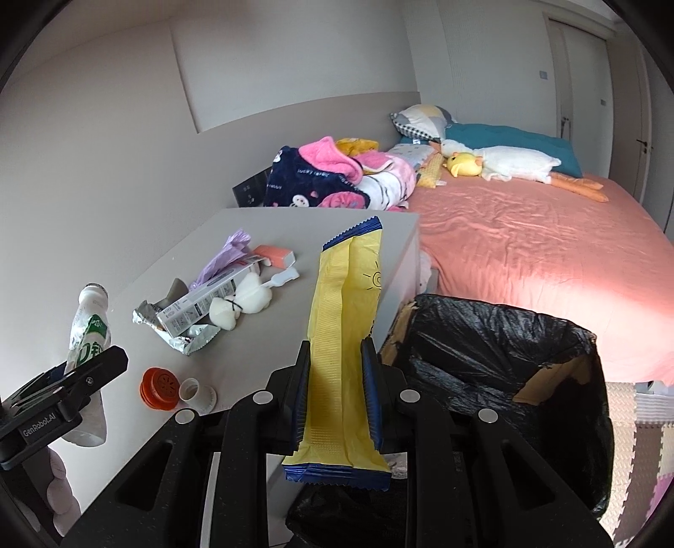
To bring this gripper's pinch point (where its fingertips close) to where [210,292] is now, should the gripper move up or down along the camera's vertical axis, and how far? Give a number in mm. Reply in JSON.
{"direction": "up", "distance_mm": 26}

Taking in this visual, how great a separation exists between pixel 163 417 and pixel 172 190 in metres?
0.485

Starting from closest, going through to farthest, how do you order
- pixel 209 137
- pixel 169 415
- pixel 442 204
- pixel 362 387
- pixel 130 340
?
1. pixel 362 387
2. pixel 169 415
3. pixel 130 340
4. pixel 209 137
5. pixel 442 204

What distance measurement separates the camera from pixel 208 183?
54.9 centimetres

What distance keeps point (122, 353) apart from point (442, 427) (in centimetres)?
18.0

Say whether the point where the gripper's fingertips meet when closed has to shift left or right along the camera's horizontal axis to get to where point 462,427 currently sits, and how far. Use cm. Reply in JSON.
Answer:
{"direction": "right", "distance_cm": 3.8}

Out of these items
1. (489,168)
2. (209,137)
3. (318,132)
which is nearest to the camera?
(209,137)

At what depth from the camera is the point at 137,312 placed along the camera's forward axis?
0.246m

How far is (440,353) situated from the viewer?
41.1 cm

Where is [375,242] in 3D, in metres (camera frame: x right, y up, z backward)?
(0.022, 0.024, -0.149)

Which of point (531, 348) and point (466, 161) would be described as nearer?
point (531, 348)

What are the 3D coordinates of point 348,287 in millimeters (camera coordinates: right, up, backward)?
(5, -2, -131)

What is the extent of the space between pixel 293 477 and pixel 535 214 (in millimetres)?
1187

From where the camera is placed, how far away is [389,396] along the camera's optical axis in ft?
0.256

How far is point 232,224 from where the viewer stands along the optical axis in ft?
1.677

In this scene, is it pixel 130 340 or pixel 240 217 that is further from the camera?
pixel 240 217

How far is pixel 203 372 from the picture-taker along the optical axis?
0.759ft

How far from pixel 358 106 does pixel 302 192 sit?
2.799 ft

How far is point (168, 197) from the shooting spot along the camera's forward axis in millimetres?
464

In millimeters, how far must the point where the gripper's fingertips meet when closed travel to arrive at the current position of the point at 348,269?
45

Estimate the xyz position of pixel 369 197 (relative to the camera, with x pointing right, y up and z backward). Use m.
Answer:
(0.082, 0.223, -0.642)

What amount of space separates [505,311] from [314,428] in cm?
34.6

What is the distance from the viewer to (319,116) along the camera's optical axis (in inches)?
33.89

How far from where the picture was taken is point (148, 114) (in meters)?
0.348

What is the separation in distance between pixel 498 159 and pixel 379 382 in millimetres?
1534

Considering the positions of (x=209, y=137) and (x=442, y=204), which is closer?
(x=209, y=137)

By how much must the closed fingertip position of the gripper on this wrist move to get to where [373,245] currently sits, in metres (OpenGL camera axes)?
(0.019, 0.058, -0.019)
